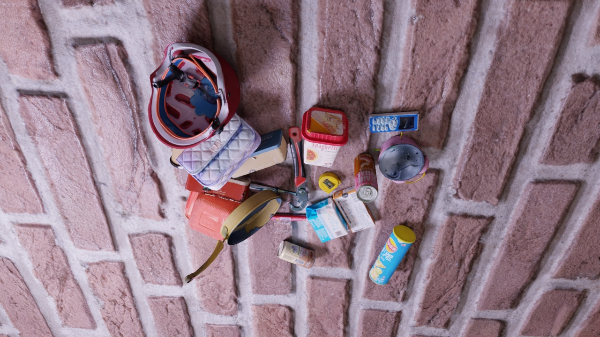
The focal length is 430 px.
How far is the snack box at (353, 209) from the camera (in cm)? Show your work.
Opposite edges: (342, 189), (364, 229)
Physical size across the view ≈ 13.5 cm
Apparent size = √((364 - 342)² + (229 - 189)²) = 46 px
Depth = focal length · physical size / apparent size = 430 · 13.5 / 46 = 126.2 cm
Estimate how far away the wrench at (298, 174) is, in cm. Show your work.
Opposite edges: (296, 126), (298, 211)
Physical size across the view ≈ 23.9 cm
Apparent size = √((298 - 296)² + (211 - 126)²) = 85 px
Depth = focal length · physical size / apparent size = 430 · 23.9 / 85 = 120.9 cm
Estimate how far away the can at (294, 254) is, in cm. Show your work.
Opposite edges: (278, 247), (314, 261)
Physical size across the view ≈ 12.4 cm
Apparent size = √((314 - 278)² + (261 - 247)²) = 39 px
Depth = focal length · physical size / apparent size = 430 · 12.4 / 39 = 136.7 cm
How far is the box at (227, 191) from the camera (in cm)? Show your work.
Opposite edges: (186, 179), (248, 192)
Physical size across the view ≈ 17.4 cm
Apparent size = √((248 - 186)² + (192 - 179)²) = 63 px
Depth = focal length · physical size / apparent size = 430 · 17.4 / 63 = 118.8 cm
